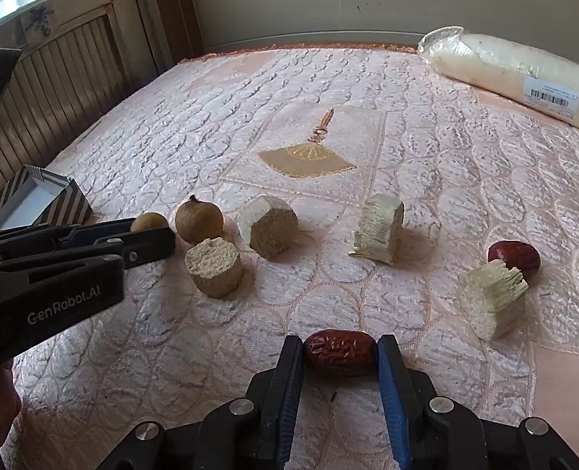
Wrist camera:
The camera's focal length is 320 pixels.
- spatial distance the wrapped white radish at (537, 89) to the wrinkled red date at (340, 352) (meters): 0.31
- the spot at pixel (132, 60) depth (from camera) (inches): 23
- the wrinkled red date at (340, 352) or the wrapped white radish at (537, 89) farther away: wrapped white radish
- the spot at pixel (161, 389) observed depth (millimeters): 125
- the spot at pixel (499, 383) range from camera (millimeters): 97
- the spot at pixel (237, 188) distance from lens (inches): 8
